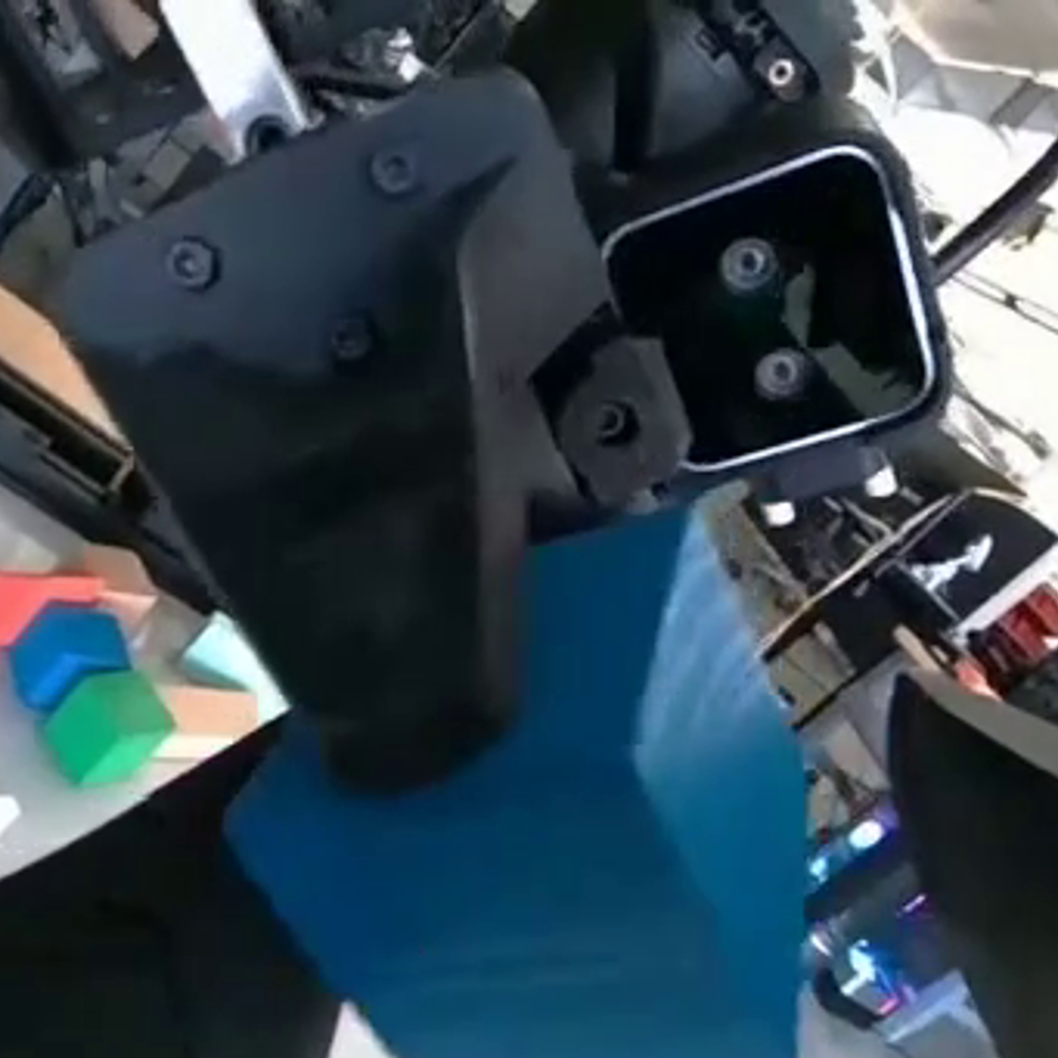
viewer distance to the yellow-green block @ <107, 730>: 14 in
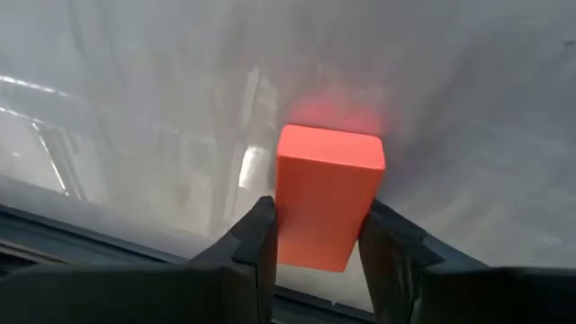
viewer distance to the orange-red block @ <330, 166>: 3 in
